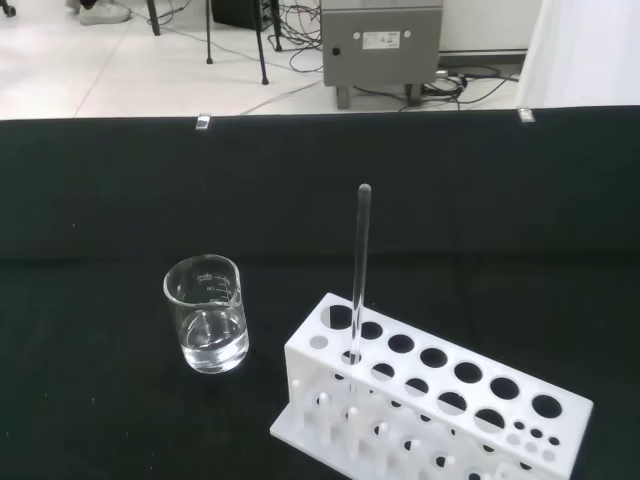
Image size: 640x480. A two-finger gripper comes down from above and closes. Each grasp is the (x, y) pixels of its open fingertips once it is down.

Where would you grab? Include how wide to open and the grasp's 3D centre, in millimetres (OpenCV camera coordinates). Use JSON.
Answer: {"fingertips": [[157, 313], [253, 291]], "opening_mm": 88, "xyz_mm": [-108, 57, 566]}

